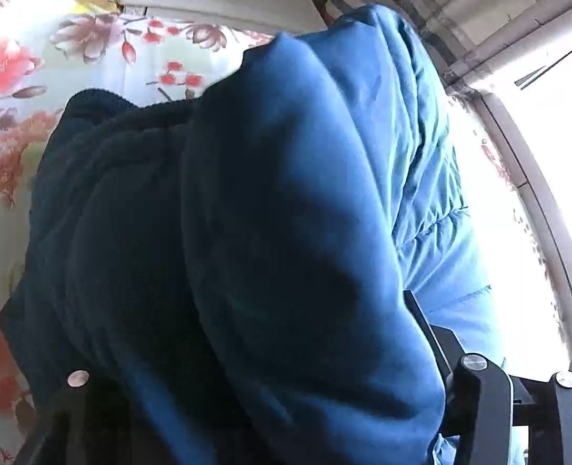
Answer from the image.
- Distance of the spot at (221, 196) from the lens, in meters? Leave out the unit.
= 0.070
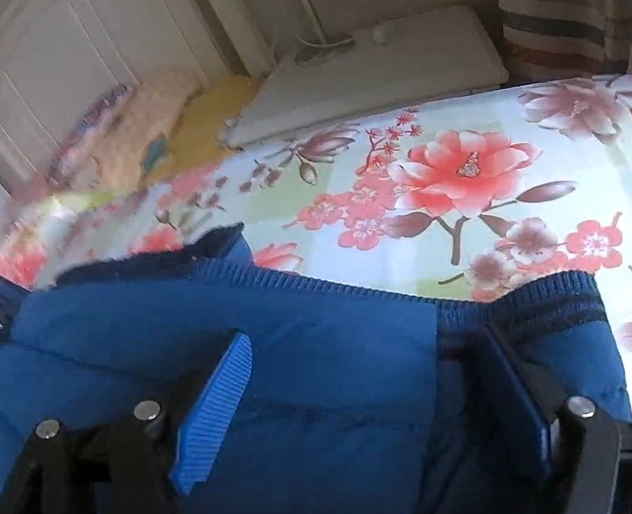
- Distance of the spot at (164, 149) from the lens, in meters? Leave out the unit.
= 0.845
